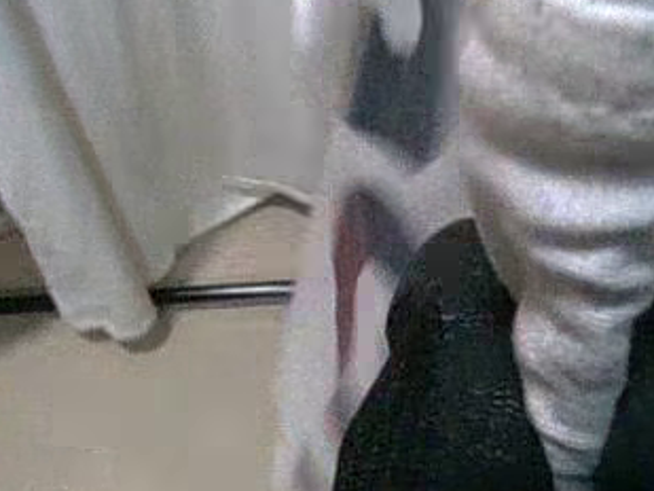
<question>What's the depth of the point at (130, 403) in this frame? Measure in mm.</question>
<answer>829 mm</answer>
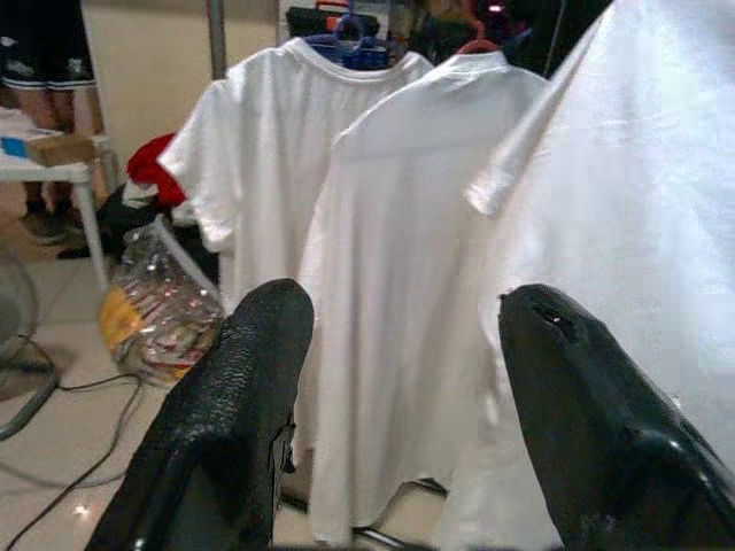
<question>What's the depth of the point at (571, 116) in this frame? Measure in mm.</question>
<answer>358 mm</answer>
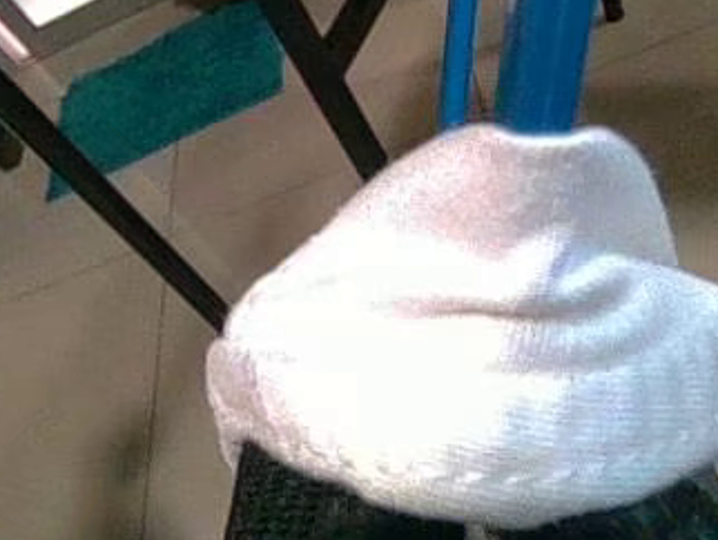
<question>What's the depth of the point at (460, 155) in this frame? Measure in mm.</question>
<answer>62 mm</answer>
